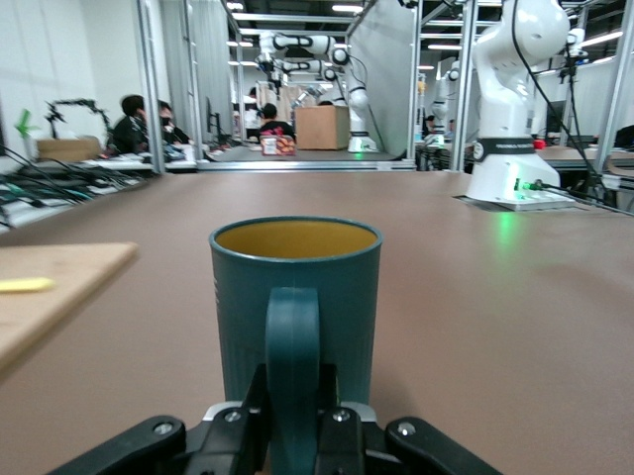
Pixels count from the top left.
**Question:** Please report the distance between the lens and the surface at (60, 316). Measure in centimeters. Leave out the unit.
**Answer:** 34.5

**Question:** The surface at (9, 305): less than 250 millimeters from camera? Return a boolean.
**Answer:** false

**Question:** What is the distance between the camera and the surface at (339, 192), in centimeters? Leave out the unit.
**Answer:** 107.5

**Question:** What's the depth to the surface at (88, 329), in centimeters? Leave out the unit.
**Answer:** 33.6

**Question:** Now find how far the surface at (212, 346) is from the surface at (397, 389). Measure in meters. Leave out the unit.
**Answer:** 0.148

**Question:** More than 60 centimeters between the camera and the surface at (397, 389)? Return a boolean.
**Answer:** false

